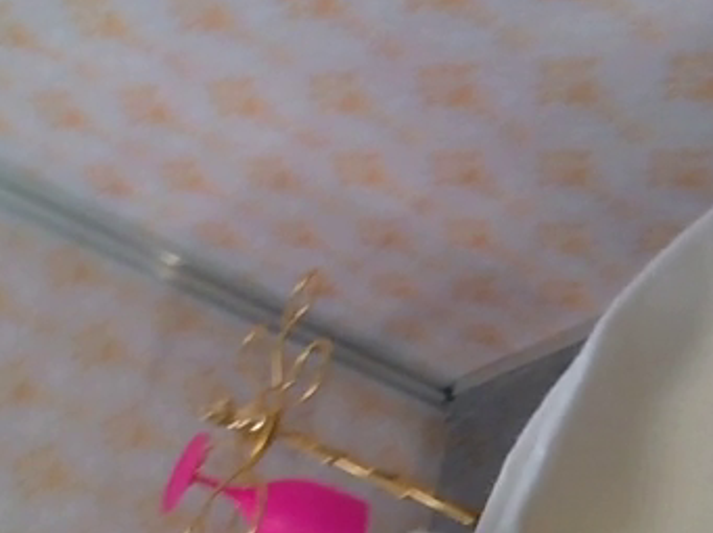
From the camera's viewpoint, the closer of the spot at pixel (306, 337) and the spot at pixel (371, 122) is the spot at pixel (371, 122).
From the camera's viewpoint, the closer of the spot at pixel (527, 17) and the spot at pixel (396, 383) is the spot at pixel (527, 17).
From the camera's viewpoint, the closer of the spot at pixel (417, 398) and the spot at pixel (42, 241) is the spot at pixel (42, 241).
